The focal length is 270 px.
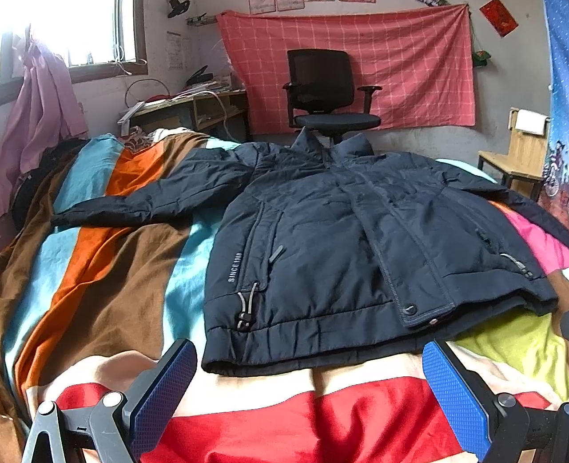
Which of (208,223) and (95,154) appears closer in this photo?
(208,223)

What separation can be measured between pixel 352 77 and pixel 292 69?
41.4cm

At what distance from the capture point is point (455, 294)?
8.76 inches

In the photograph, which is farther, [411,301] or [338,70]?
[338,70]

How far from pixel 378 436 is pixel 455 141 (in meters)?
2.349

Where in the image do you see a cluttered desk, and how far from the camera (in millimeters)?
(190, 110), 997 millimeters

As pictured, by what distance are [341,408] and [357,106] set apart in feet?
6.486

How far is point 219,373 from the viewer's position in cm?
23.4

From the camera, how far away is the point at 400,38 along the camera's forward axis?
1.517 metres

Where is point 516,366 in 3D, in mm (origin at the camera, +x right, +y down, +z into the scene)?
(232, 128, 173)

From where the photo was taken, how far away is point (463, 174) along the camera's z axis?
0.515 meters

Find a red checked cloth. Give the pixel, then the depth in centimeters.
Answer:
(395,62), 162.7 centimeters

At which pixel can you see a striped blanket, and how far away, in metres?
(97,275), 0.352 metres

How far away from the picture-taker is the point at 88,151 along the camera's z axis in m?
0.669

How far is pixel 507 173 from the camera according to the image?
87.3cm

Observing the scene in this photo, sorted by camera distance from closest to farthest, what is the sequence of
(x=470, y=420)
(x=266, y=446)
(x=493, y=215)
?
(x=470, y=420) < (x=266, y=446) < (x=493, y=215)

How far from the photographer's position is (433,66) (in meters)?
1.586

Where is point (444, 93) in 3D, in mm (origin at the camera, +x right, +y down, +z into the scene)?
(1217, -1142, 1684)

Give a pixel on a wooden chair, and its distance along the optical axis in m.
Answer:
[515,155], 1.119 m

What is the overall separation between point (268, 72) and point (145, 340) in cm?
196.3

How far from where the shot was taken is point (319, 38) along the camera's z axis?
5.261ft

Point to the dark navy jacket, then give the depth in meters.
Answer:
[350,253], 0.314 meters

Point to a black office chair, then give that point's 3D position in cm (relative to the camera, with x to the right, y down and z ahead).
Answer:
(328,93), at (28.0, -95.5, 168.4)
